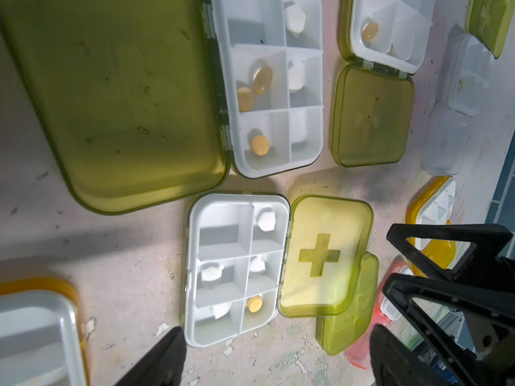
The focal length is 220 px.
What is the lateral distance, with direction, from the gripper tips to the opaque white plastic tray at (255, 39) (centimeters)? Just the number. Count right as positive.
-1.2
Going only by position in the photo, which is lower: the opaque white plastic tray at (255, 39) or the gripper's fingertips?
the gripper's fingertips
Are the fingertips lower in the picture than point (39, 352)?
no
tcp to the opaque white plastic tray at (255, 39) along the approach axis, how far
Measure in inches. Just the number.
3.1
